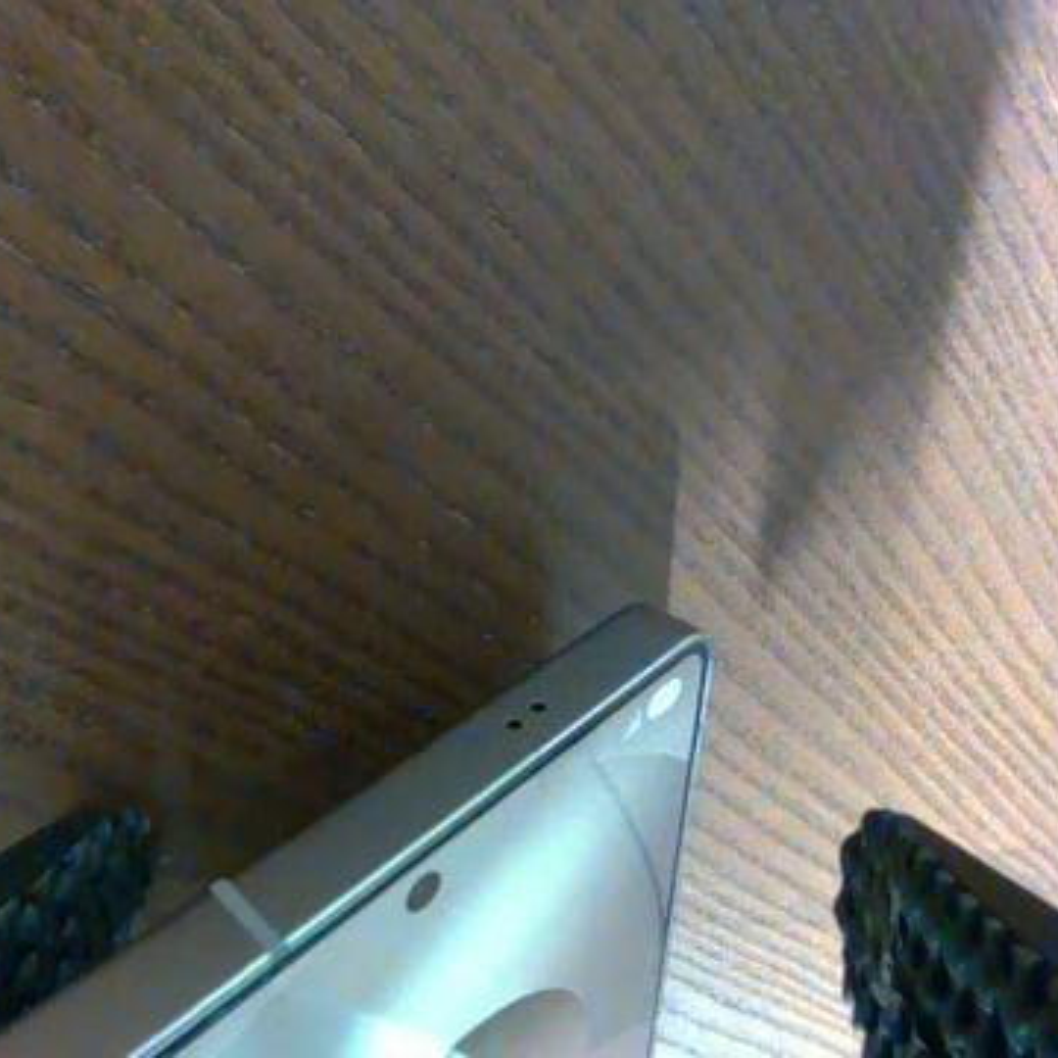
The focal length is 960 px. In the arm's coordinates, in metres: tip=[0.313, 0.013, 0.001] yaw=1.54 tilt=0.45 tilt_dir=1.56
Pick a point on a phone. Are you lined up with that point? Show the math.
Phone: pixel (442, 930)
Going straight down, the gripper lands at: (477, 868)
Error right in the picture: about -0.008 m
Error up in the picture: about 0.006 m, after correcting for the viewing angle (in raw pixels, the point is below the landing spot)
Picture right, in the arm's axes = (cos(yaw), sin(yaw)) = (cos(1.54), sin(1.54)) = (0.031, 1.000)
Picture up, in the arm's axes = (-sin(yaw), cos(yaw)) = (-1.000, 0.031)
Move = error right * picture right + error up * picture up = -0.008 * (0.031, 1.000) + 0.006 * (-1.000, 0.031) = (-0.006, -0.008) m
Goal = tip + move = (0.313, 0.013) + (-0.006, -0.008) = (0.307, 0.005) m
Length of the move = sqrt((-0.006)^2 + (-0.008)^2) = 0.010 m
Lined up (within 0.02 m)? 0.010 < 0.02, so yes
